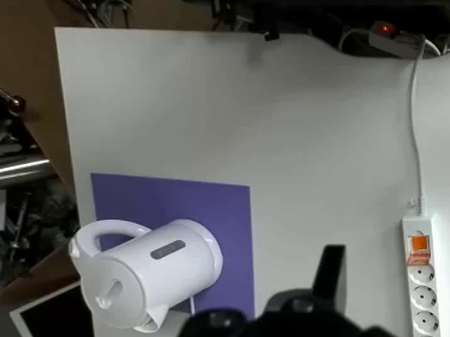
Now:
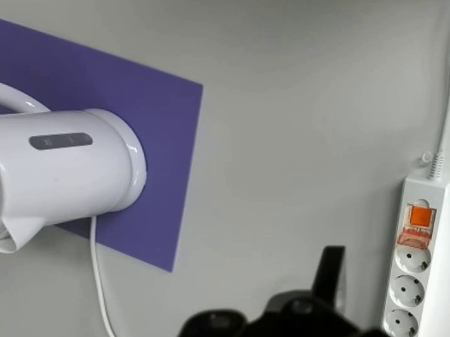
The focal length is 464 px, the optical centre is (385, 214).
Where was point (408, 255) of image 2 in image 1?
[419, 271]
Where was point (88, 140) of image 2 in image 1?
[183, 244]
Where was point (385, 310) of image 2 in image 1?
[412, 314]
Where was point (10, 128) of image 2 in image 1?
[138, 249]
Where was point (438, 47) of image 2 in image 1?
[402, 124]
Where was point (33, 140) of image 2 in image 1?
[152, 254]
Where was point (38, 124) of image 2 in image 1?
[152, 242]
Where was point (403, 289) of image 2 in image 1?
[421, 296]
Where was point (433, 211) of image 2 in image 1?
[427, 236]
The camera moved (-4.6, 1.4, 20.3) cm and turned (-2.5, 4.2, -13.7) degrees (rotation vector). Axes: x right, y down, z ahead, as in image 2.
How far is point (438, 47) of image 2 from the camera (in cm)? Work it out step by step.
Same point in image 1: (402, 124)
Lens distortion: small
Without the rotation = (402, 124) rotated by (2.5, -4.2, 13.7) degrees = (392, 106)
Disparity in y = 106 - 47 = 59 px
Pixels from centre = 106 - 214 = -108 px
Depth = (focal length * move down - pixels from centre * move ahead) / disparity = (464 * 1.4 - (-108) * 20.3) / 59 = (649.6 - (-2192.4)) / 59 = 2842 / 59 = 48.2 cm
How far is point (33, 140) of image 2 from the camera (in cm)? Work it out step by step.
Same point in image 1: (152, 254)
Lens distortion: small
Without the rotation = (152, 254) rotated by (2.5, -4.2, 13.7) degrees = (107, 172)
Disparity in x = 107 - 33 = 74 px
Pixels from centre = 107 - 385 = -278 px
Depth = (focal length * move right - pixels from centre * move ahead) / disparity = (464 * (-4.6) - (-278) * 20.3) / 74 = (-2134.4 - (-5643.4)) / 74 = 3509 / 74 = 47.4 cm
